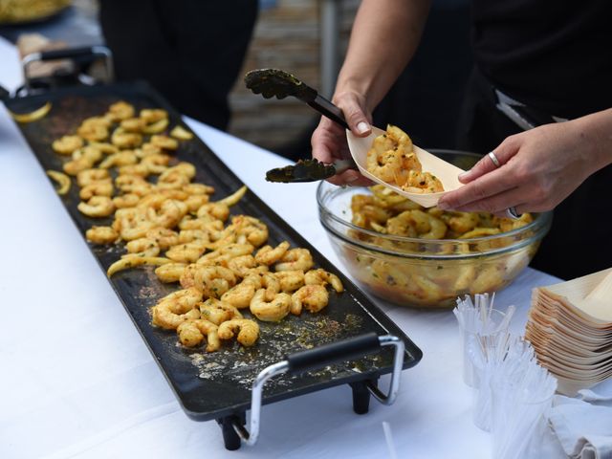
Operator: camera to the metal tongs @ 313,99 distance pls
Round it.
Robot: Estimated at 1.4 m.
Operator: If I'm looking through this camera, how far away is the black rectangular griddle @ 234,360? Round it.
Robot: 1.3 m.
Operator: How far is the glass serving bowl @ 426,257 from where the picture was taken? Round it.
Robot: The glass serving bowl @ 426,257 sits about 1.4 m away.
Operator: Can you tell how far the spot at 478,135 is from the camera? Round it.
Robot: 1.8 m, roughly.
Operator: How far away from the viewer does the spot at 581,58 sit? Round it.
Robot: Looks like 1.5 m.
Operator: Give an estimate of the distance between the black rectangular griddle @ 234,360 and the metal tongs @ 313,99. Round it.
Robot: Around 0.3 m.
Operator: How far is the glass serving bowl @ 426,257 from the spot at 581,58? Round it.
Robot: About 0.4 m, straight-line.
